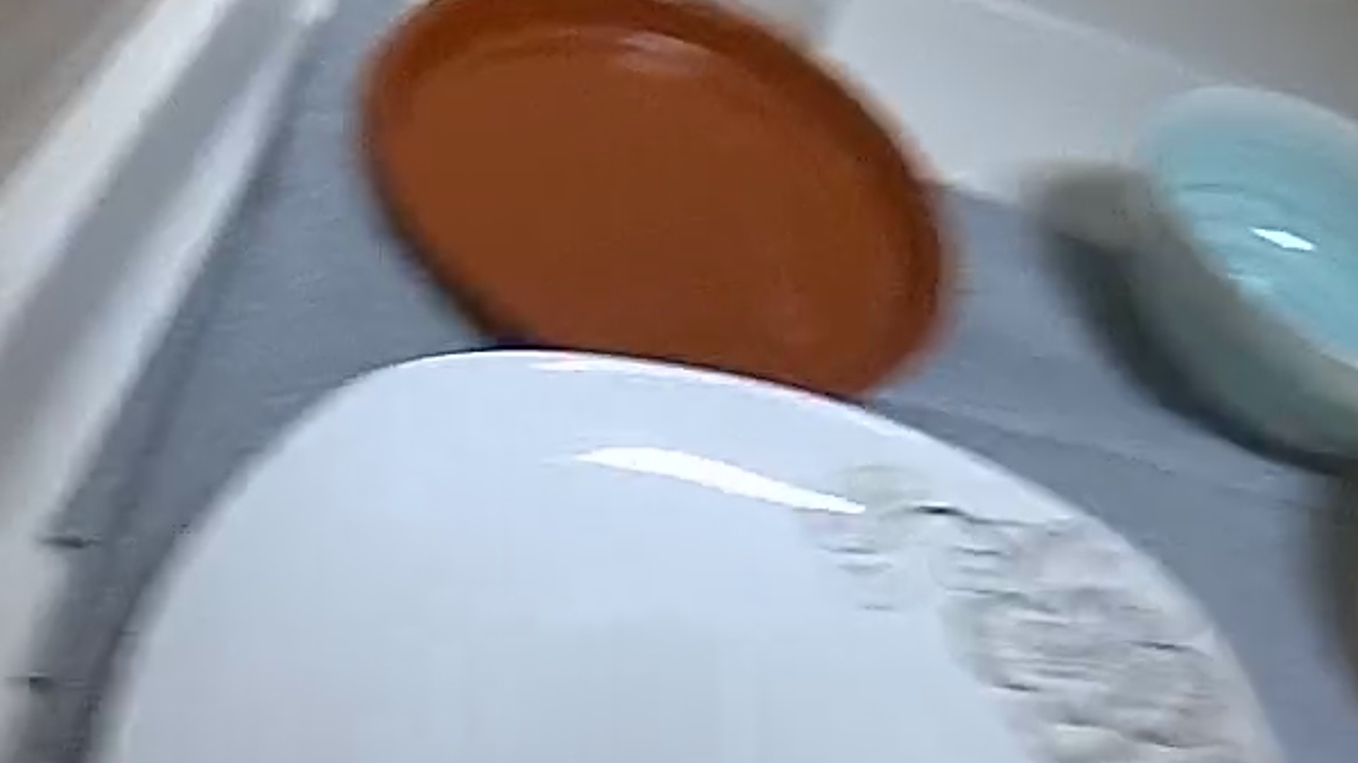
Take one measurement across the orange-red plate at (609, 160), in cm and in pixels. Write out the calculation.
True span ~ 13.0 cm
Edge pixels: (367, 123), (936, 220)
Span in the image = sqrt((936 - 367)**2 + (220 - 123)**2) = 577 px
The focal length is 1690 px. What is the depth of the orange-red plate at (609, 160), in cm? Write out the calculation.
Depth = focal length * true span / span in the image = 1690 * 13.0 / 577 = 38.1 cm
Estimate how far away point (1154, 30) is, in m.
0.498
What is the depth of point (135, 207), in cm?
33.3
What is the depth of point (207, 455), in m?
0.298
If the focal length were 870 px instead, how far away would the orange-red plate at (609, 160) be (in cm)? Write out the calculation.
Depth = focal length * true span / span in the image = 870 * 13.0 / 577 = 19.6 cm
